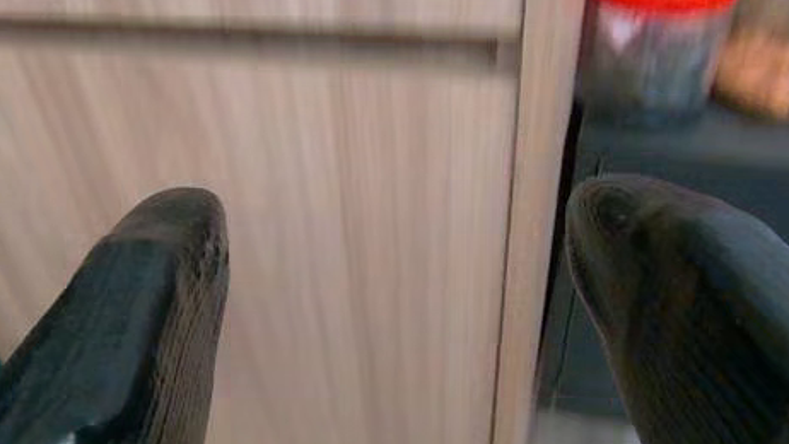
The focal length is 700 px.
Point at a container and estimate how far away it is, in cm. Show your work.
Position in the image: (660, 29)
Edge pixels: (592, 32), (719, 47)
Size in pixels = sqrt((719 - 592)^2 + (47 - 32)^2) = 128 px
Physical size: about 9.1 cm
Distance = focal length * physical size / size in pixels = 700 * 9.1 / 128 = 49.8 cm
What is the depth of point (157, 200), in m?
0.09
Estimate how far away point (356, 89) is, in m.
0.38
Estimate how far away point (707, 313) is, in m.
0.07
